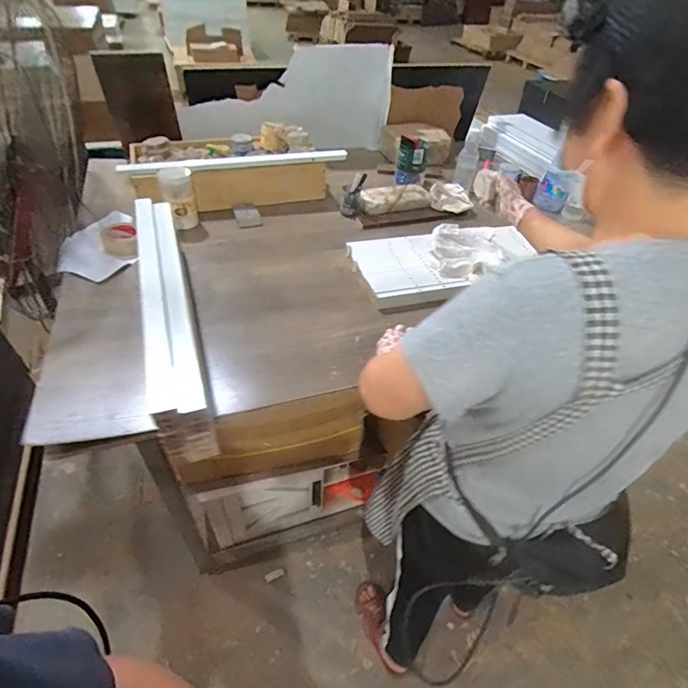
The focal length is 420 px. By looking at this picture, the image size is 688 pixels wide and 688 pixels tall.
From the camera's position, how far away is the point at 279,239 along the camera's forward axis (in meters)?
1.168

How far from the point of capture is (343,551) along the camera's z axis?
138.1cm

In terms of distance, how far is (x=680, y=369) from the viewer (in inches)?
16.24

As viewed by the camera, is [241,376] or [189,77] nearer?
[241,376]

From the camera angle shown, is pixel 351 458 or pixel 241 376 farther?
pixel 351 458

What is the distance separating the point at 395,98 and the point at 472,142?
41.2 centimetres

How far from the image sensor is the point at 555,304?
38.0cm

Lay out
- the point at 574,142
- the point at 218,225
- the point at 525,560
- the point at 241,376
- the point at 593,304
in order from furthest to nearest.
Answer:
the point at 218,225
the point at 241,376
the point at 525,560
the point at 574,142
the point at 593,304

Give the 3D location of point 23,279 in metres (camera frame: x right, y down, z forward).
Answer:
(-1.164, -0.235, 1.532)

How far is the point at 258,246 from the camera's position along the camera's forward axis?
1.145 m

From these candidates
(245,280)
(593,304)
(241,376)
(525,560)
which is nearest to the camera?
(593,304)

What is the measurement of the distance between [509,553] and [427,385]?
340mm

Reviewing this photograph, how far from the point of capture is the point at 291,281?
1048 millimetres

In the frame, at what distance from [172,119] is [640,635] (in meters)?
2.267

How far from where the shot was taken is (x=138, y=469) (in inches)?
56.34

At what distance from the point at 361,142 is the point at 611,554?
1.589 metres

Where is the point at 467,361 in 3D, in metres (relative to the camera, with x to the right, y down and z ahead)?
(0.127, 0.018, 0.436)

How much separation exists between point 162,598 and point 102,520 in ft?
1.075

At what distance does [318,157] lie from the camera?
127.4cm

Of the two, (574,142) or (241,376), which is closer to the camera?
(574,142)

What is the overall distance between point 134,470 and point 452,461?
1205mm

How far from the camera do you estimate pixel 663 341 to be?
0.387m

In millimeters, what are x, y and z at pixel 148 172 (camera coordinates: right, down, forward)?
(-525, -463, 1136)
